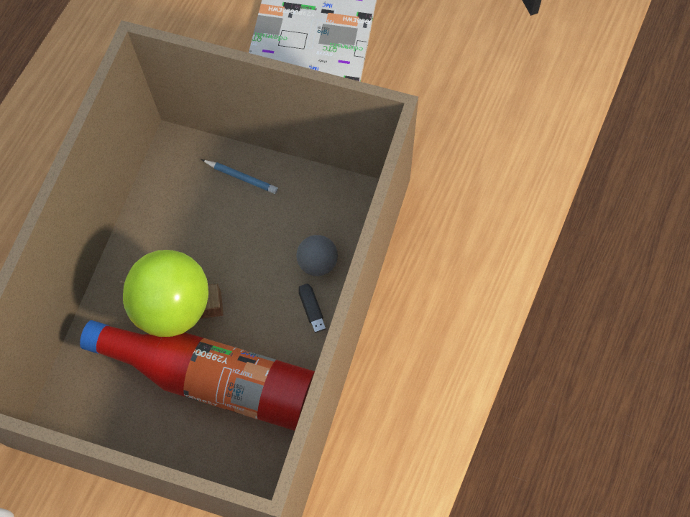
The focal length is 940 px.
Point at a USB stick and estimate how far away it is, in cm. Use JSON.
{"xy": [311, 307], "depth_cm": 97.3}
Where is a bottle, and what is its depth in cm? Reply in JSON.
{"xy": [208, 372], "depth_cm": 89.5}
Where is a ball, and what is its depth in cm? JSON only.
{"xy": [317, 255], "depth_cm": 95.8}
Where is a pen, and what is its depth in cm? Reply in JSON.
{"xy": [242, 177], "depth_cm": 103.1}
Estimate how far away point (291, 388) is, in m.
0.887
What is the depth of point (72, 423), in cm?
93.9
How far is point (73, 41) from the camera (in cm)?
111.5
